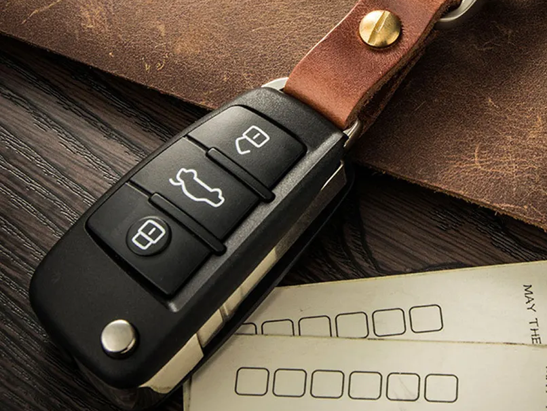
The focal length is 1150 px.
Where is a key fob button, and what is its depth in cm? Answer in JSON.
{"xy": [197, 187], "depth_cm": 22.3}
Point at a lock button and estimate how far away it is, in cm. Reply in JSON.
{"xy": [147, 240], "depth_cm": 21.7}
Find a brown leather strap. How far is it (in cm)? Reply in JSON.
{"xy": [363, 64], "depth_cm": 23.7}
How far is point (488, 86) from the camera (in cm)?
24.6
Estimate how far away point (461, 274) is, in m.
0.237
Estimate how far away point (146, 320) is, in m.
0.211
